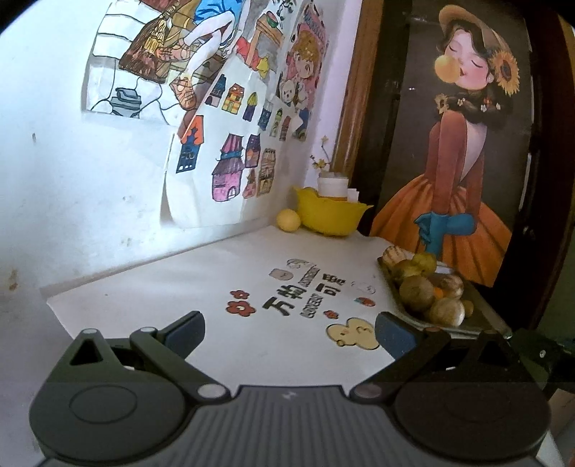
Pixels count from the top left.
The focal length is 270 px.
check: width of the yellow fruit at (288, 221) < 100 millimetres? (yes/no)
=> yes
How far is the small brown fruit at (416, 291) from where the picture was taken, in millimeters? Digits only.
=> 331
distance from the yellow bowl at (326, 216) to the small brown fruit at (416, 291), in millimeters? Digits only.
=> 362
